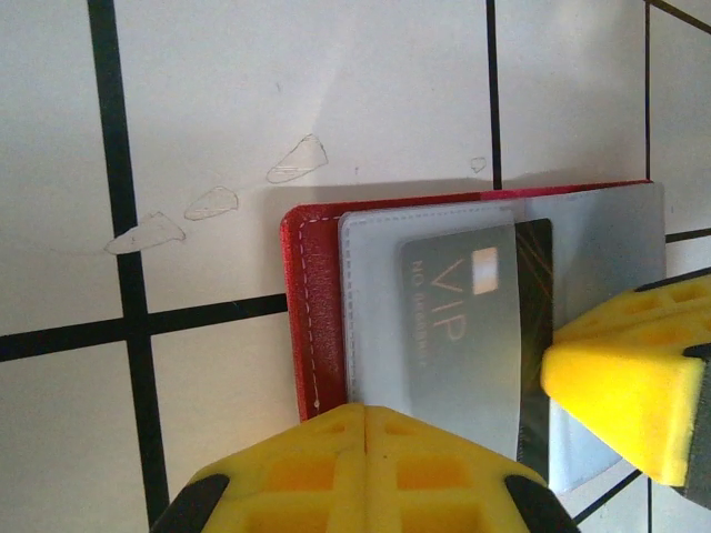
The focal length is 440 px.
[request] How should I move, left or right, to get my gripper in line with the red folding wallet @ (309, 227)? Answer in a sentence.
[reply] The red folding wallet @ (309, 227) lies to the gripper's left.
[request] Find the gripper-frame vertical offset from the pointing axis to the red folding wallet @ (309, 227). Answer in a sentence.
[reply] The up/down offset of the red folding wallet @ (309, 227) from the tool axis, in gripper coordinates, is 4.1 cm up.
